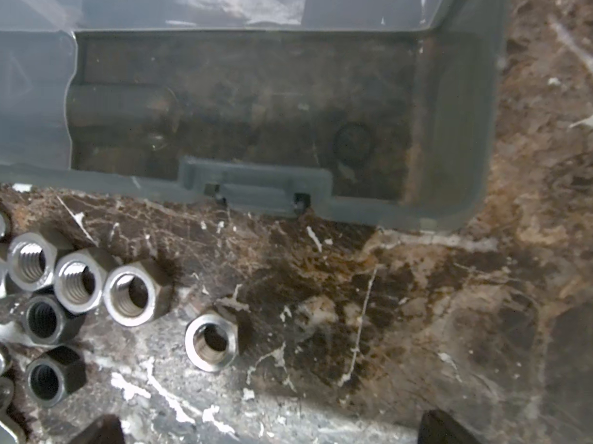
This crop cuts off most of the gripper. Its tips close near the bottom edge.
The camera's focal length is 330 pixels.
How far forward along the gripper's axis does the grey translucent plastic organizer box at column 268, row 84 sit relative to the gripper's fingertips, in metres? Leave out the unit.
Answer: 0.08
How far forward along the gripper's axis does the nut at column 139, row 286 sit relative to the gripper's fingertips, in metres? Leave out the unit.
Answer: 0.06
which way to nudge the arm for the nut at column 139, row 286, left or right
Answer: left
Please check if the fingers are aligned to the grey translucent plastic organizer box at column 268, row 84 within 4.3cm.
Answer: No.
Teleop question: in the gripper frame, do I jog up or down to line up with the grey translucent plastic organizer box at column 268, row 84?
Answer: up
